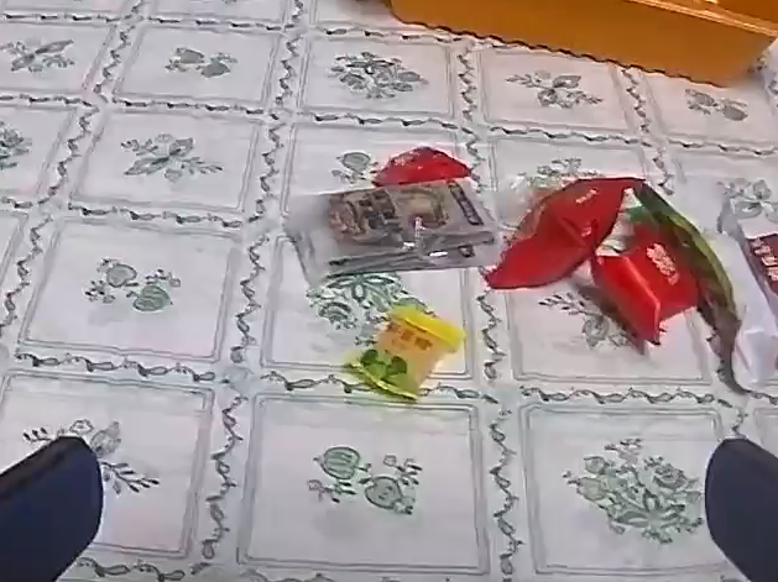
### Reading the image from its right edge, does the small yellow candy at 417,340 come later than the red sweet at 554,240?
A. yes
B. no
A. yes

### Would cropping away the left half of the photo leave the red sweet at 554,240 in it?
A. no
B. yes
B. yes

